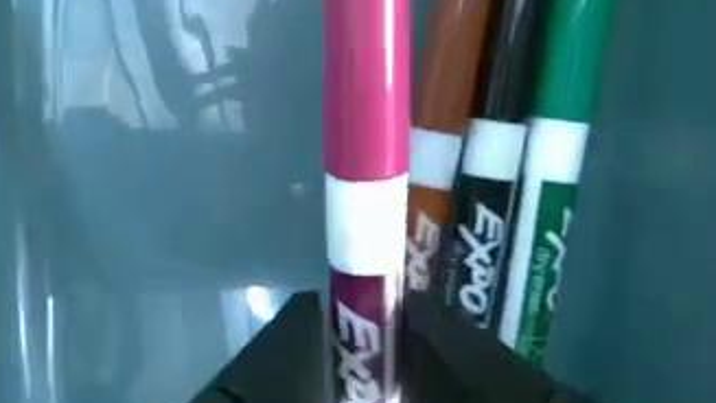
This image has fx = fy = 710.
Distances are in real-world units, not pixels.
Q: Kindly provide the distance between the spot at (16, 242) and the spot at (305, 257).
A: 0.059 meters
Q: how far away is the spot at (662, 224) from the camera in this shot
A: 0.131 meters
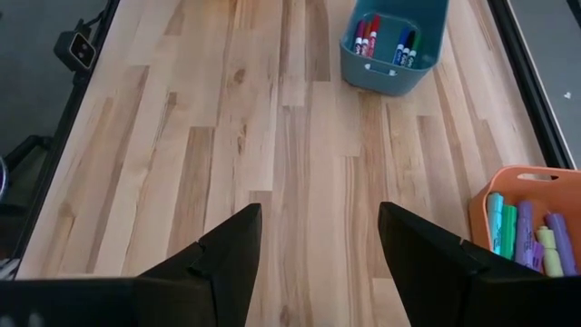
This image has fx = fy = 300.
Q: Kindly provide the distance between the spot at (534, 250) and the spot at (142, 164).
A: 0.538 meters
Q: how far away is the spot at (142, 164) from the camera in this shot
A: 0.429 meters
